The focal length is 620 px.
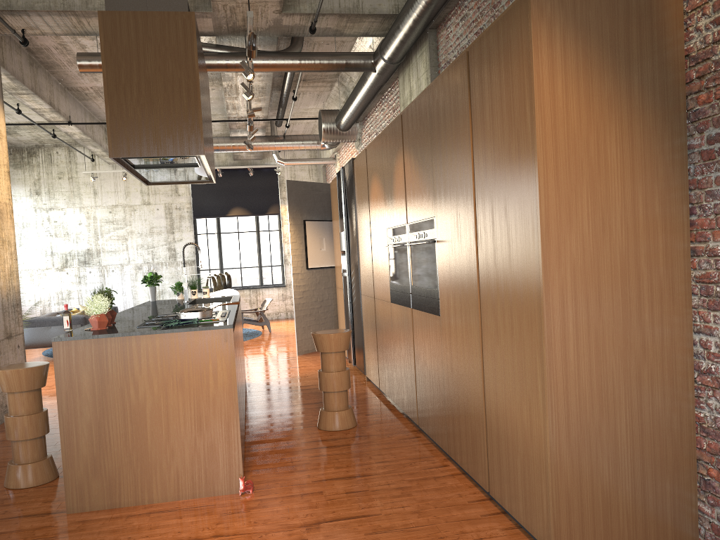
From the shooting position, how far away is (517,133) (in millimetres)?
3375

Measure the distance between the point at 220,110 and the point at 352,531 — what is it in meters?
12.4

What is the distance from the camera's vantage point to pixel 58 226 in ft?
56.4

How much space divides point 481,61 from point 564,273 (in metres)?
1.47

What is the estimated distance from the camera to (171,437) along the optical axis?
14.9 ft

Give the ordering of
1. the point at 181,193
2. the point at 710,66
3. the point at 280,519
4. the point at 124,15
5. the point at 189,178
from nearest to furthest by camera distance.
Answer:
the point at 710,66, the point at 280,519, the point at 124,15, the point at 189,178, the point at 181,193

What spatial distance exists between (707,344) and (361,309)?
5.46 meters

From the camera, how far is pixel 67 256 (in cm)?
1726

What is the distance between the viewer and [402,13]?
6929 millimetres

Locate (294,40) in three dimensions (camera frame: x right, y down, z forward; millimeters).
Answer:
(-915, -3514, 8770)

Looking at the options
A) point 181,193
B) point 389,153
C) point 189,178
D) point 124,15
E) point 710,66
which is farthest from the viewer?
point 181,193

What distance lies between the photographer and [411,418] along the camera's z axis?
614 centimetres

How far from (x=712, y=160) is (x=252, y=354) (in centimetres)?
937

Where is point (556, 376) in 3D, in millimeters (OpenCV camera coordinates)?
(1023, 450, 3245)

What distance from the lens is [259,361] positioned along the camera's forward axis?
10777mm

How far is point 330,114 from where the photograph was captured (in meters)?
12.3

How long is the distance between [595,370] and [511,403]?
595mm

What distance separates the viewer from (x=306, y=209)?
37.3ft

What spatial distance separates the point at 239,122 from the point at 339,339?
8411 mm

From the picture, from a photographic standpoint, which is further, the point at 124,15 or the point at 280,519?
the point at 124,15

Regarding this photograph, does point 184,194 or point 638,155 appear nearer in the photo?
point 638,155

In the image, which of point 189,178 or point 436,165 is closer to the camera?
point 436,165

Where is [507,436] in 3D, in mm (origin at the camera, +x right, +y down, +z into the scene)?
(898, 895, 3798)
